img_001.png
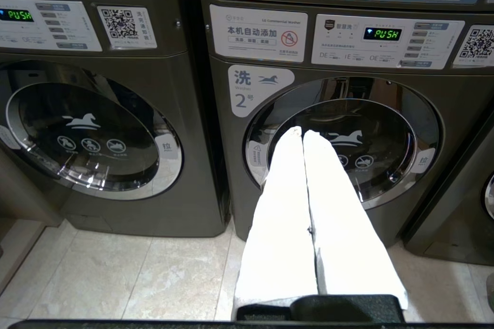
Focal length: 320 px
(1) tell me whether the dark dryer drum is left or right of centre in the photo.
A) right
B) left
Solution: B
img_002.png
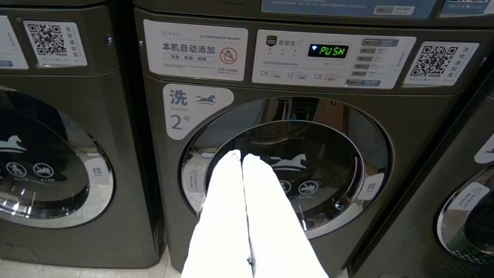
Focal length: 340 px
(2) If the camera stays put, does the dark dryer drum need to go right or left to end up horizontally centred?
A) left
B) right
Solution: A
